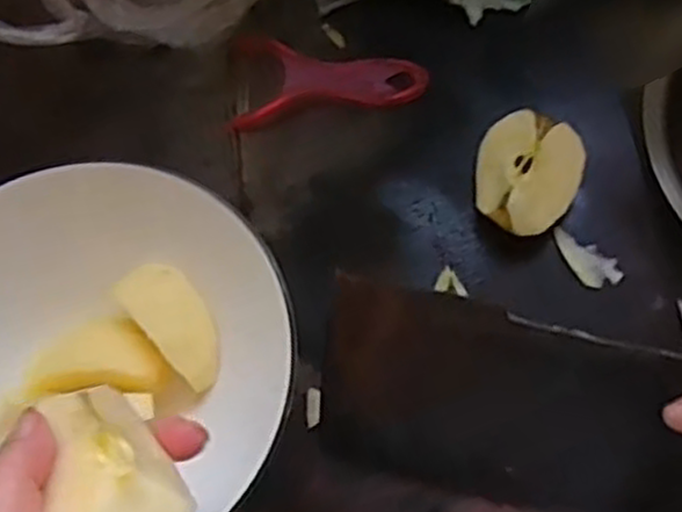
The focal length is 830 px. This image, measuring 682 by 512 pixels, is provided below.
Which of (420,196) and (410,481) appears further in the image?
(420,196)

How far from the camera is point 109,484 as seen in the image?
259 mm

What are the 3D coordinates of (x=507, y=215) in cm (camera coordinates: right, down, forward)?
(8.9, -2.2, 44.3)

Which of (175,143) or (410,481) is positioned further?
(175,143)

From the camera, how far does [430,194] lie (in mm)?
481

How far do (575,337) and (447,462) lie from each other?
10.6cm

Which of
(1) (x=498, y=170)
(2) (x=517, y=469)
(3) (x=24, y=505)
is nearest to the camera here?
(3) (x=24, y=505)

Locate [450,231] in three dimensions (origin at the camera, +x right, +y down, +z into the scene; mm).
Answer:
(63, -14, 473)

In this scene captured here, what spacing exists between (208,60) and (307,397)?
218 millimetres

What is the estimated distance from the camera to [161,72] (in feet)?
1.657

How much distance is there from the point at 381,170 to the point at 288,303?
0.441 ft

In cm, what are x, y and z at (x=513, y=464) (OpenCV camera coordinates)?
(8.3, 10.1, 40.2)

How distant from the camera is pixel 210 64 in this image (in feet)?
1.674

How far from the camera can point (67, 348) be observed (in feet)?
1.371

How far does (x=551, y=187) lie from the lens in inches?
17.61

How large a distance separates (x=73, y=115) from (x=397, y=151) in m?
0.193

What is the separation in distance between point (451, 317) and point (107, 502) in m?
0.163

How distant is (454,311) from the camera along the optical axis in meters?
0.356

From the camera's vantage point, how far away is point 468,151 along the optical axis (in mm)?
491

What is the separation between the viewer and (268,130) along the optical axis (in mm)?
495

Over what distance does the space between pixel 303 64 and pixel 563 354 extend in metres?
0.242

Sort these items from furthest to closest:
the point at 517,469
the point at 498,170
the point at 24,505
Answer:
the point at 498,170
the point at 517,469
the point at 24,505

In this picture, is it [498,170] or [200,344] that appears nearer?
[200,344]
